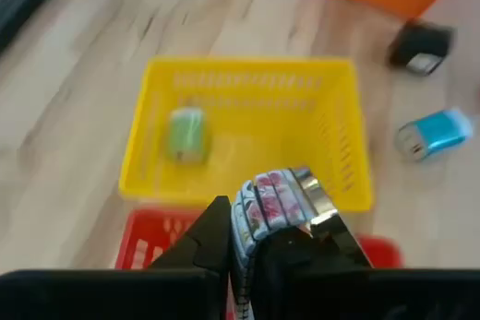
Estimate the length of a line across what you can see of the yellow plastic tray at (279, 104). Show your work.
Physical span ≈ 15.3 cm
Edge pixels: (131, 133), (364, 135)
Span in the image = √((364 - 131)² + (135 - 133)²) = 233 px
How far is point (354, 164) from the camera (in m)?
0.19
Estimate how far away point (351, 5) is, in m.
0.32
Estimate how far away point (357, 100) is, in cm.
20.1
